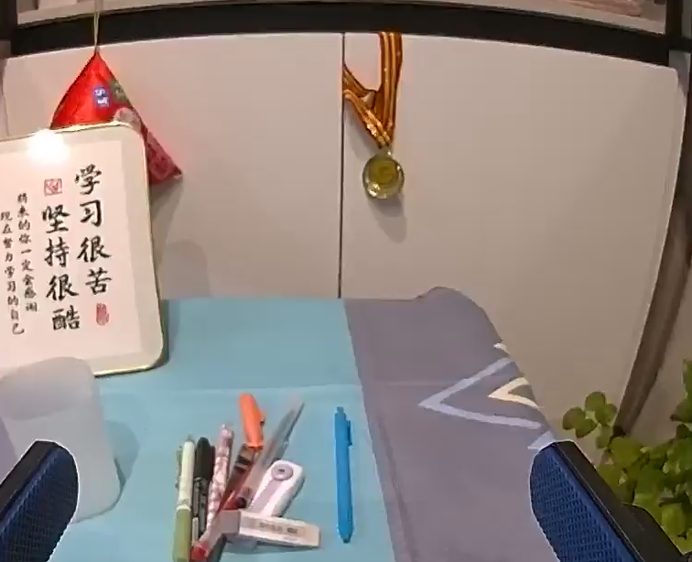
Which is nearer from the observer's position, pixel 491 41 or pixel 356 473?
pixel 356 473

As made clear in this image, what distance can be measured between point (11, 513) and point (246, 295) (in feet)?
2.60

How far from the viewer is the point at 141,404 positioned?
18.27 inches

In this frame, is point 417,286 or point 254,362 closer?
point 254,362

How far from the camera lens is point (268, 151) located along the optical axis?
770 mm

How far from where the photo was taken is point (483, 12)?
71.9 cm

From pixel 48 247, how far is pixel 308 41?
436 mm

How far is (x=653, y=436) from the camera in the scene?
0.96 metres

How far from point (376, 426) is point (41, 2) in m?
0.83

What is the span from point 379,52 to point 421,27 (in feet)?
0.25

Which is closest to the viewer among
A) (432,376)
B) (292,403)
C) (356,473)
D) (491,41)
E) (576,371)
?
(356,473)

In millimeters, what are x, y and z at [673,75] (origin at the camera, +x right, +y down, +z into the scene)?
(508, -313, 722)

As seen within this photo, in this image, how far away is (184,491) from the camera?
1.200ft

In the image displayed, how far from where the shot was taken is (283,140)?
765 millimetres

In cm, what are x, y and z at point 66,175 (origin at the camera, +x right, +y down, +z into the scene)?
(-26.7, -10.3, 48.9)

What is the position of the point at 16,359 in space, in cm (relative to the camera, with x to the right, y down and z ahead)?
(-31.1, 7.5, 46.8)

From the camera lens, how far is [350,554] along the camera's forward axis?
33.2 cm

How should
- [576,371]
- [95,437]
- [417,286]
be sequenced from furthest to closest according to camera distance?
[576,371] > [417,286] > [95,437]

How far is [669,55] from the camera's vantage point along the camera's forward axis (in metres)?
0.73

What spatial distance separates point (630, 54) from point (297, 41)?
0.50 meters

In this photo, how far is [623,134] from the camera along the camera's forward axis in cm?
76.1

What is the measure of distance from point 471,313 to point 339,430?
0.880 feet

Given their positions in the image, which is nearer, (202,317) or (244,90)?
(202,317)
